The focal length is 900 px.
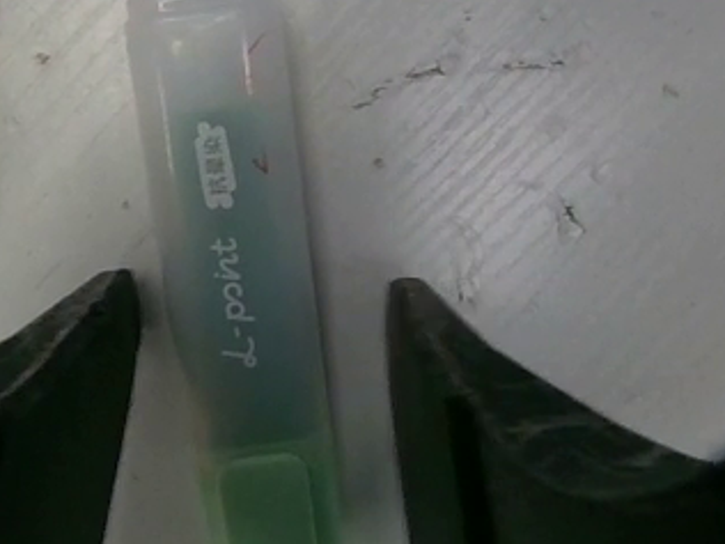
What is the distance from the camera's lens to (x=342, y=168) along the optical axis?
0.148 meters

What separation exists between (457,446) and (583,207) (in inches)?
3.04

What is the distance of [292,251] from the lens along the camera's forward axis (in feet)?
0.463

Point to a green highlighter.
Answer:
[242,370]

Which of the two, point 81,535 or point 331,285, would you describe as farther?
point 331,285

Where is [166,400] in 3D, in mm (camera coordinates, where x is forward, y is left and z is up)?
(156, 34, -22)

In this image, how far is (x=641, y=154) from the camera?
0.502 ft

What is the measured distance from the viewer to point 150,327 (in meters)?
0.152

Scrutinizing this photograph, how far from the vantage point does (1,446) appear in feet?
0.283

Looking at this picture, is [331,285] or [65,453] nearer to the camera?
[65,453]

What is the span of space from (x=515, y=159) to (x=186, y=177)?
55mm

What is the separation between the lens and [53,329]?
4.54 inches

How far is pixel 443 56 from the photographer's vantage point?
5.70 inches

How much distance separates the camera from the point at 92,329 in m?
0.121

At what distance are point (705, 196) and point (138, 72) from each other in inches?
3.79

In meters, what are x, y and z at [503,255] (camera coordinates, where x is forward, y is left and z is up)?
(0.155, -0.024, 0.003)

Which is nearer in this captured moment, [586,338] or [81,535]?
[81,535]

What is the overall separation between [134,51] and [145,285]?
0.040 m
